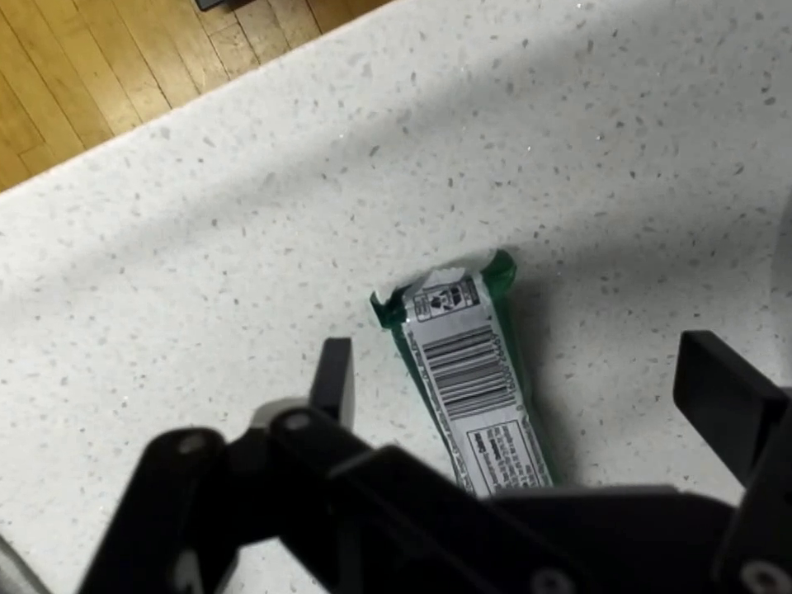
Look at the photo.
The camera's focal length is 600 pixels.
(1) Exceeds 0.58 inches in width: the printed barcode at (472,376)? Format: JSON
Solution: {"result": true}
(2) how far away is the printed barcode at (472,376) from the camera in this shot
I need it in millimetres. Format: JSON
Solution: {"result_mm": 211}
